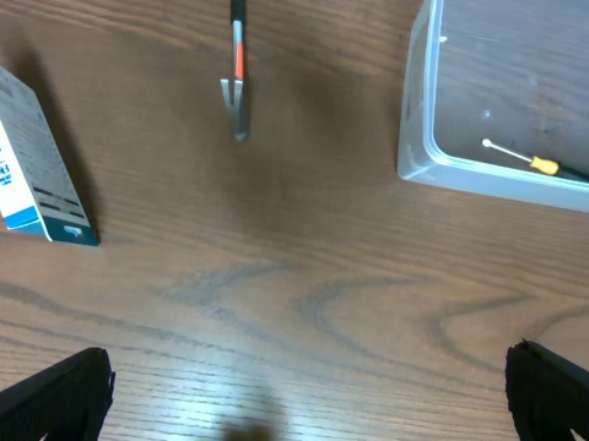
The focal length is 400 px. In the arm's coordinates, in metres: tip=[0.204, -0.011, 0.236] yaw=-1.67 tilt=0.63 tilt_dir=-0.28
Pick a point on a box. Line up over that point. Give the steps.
Box: at (42, 210)
Going straight down, the gripper lands at: (269, 307)
Gap right in the picture ≈ -0.153 m
Gap up in the picture ≈ 0.064 m
Picture right, in the arm's axes = (cos(yaw), sin(yaw)) = (cos(-1.67), sin(-1.67)) = (-0.099, -0.995)
Picture up, in the arm's axes = (-sin(yaw), cos(yaw)) = (0.995, -0.099)
Move = gap right * picture right + gap up * picture up = -0.153 * (-0.099, -0.995) + 0.064 * (0.995, -0.099) = (0.079, 0.146) m
Goal = tip + move = (0.204, -0.011) + (0.079, 0.146) = (0.283, 0.135) m
Distance to move = sqrt(0.079^2 + 0.146^2) = 0.166 m
Lined up before moving (within 0.02 m)? 0.166 >= 0.02, so no
